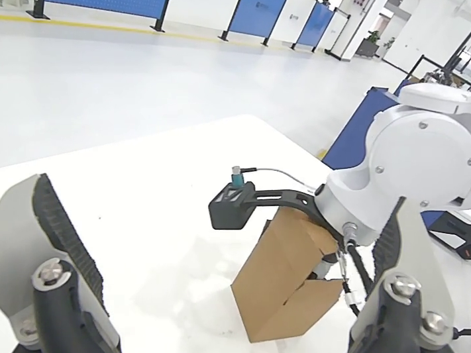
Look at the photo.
Depth to the cardboard near (277, 302), please. Reply in plain English.
=> The camera is 33.5 cm from the cardboard near (277, 302).
Teleop here, how wide is the cardboard near (277, 302) so I can set the jaws? Reply in plain English.
=> About 10.6 cm across.
